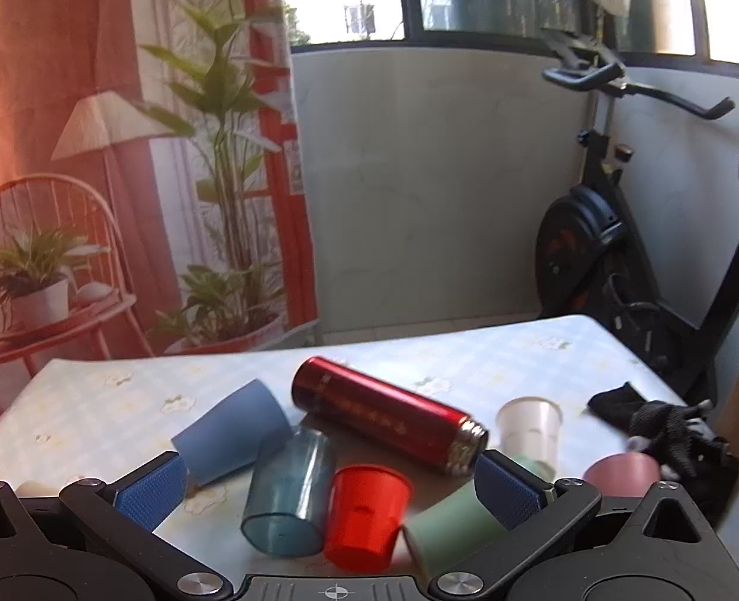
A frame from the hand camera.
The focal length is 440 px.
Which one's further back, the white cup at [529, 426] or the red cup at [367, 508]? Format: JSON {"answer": "white cup"}
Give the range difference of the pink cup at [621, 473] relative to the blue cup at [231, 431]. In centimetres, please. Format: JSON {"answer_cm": -9.4}
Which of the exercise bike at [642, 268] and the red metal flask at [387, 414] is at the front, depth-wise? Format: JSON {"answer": "red metal flask"}
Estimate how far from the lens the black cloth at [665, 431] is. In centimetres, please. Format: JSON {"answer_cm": 35.1}
